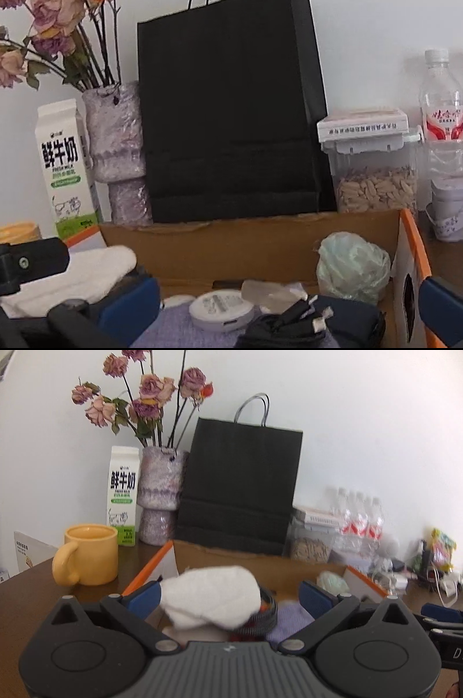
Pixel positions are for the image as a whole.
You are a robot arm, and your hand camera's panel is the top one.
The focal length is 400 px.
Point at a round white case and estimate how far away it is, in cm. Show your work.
Pixel: (222, 310)
Edge pixels: (190, 316), (254, 305)
Apparent size = sqrt((254 - 190)^2 + (316 - 305)^2) = 65 px
Real size ≈ 4.0 cm
Distance from the camera = focal length * real size / apparent size = 400 * 4.0 / 65 = 24.6 cm
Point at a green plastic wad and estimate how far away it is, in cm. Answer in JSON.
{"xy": [352, 266], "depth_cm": 29.7}
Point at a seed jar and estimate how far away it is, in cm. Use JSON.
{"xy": [370, 172], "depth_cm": 46.8}
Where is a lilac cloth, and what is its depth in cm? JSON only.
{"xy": [194, 339], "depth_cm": 21.4}
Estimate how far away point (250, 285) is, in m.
0.248
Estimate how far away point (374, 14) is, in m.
0.532
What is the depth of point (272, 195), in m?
0.512
